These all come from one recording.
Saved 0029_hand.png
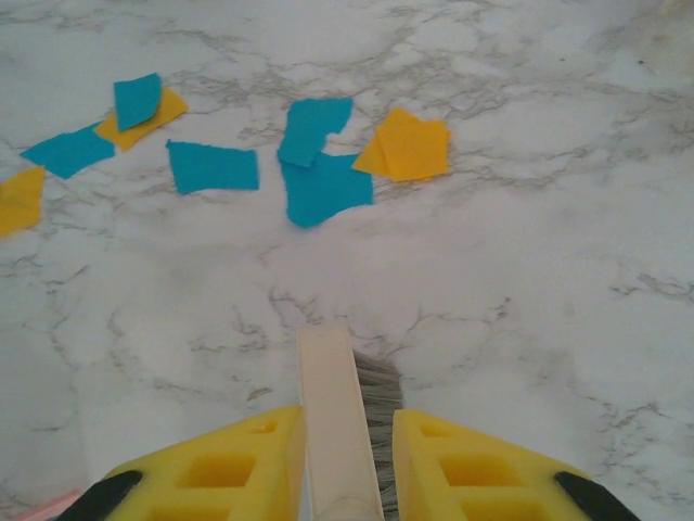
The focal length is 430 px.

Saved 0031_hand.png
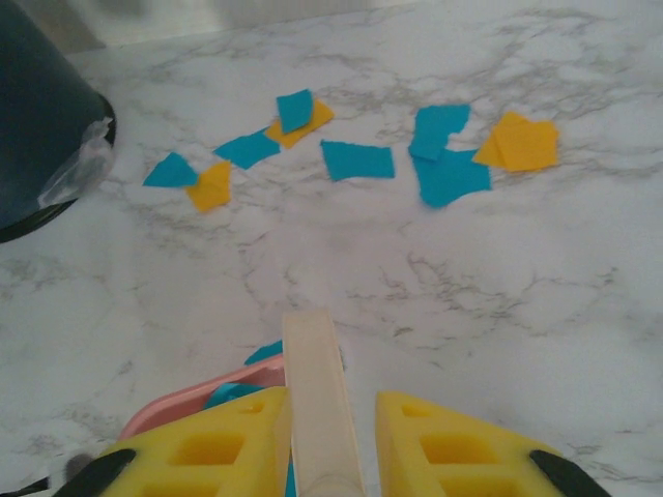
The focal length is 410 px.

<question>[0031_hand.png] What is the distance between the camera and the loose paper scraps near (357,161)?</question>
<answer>Its depth is about 0.381 meters.</answer>
